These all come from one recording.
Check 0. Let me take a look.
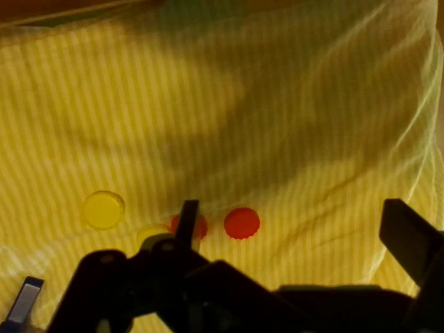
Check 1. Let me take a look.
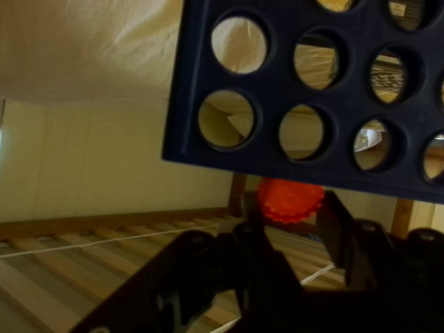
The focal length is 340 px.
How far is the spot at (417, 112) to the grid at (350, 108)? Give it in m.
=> 0.033 m
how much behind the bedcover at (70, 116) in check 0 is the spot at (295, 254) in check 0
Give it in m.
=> 0.041 m
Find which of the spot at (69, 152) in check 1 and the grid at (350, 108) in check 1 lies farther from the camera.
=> the spot at (69, 152) in check 1
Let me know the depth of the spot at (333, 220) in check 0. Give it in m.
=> 0.287 m
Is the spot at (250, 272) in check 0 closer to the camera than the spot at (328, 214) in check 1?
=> no
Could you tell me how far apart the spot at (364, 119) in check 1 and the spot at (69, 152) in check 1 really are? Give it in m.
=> 1.380 m
